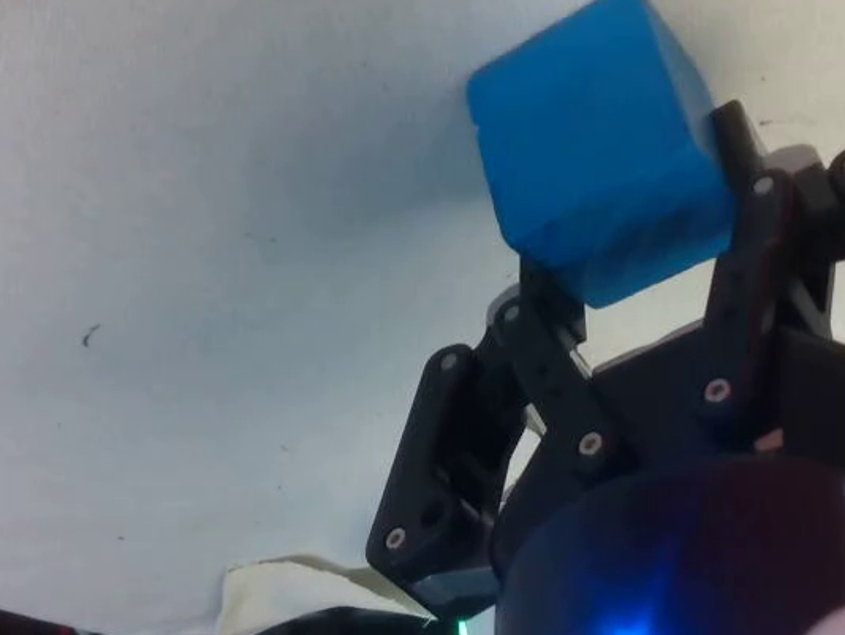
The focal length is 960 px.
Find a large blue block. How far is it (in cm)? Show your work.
Position in the image: (610, 151)
Endpoints: (544, 30), (661, 281)
Span in pixels = √((661 - 544)² + (281 - 30)²) = 277 px
Actual span ≈ 6.5 cm
Depth = focal length × actual span / span in pixels = 960 × 6.5 / 277 = 22.5 cm
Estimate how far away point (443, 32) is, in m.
0.228
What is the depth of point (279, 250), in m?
0.297
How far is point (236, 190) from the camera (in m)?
0.268
